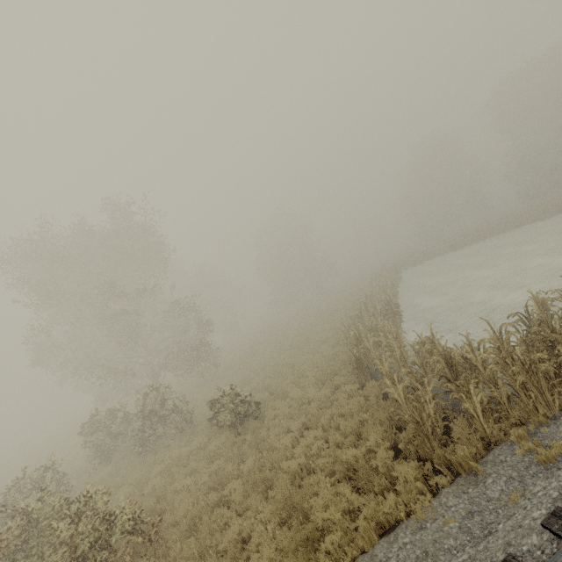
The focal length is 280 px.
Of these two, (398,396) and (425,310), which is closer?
(398,396)

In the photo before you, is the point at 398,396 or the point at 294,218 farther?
the point at 294,218

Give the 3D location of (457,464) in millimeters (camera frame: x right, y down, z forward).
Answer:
(3419, 3573, 5457)

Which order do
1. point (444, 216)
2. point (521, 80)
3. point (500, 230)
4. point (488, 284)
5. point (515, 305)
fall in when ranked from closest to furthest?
1. point (515, 305)
2. point (488, 284)
3. point (500, 230)
4. point (521, 80)
5. point (444, 216)

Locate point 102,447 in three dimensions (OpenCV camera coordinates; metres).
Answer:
(-9.39, 8.75, 14.77)

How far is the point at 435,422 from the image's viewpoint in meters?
7.12

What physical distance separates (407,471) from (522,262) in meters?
20.7

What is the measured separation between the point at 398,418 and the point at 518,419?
285cm

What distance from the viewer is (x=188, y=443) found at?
13.1 metres

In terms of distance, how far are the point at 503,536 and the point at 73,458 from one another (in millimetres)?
24955

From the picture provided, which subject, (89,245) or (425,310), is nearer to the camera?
(425,310)

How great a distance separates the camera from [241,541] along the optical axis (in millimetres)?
6824

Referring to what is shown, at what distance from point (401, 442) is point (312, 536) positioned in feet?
10.8

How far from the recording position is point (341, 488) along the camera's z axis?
20.8 feet

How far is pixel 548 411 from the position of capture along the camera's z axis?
5742 mm

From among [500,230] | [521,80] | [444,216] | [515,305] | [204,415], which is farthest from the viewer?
[444,216]

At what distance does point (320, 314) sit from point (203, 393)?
588 inches

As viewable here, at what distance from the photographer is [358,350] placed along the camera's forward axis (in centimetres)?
1288

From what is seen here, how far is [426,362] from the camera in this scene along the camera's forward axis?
964cm

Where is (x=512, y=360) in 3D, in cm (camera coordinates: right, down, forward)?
(497, 171, 603)

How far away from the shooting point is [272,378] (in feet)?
52.7

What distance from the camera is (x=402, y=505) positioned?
5.48 meters
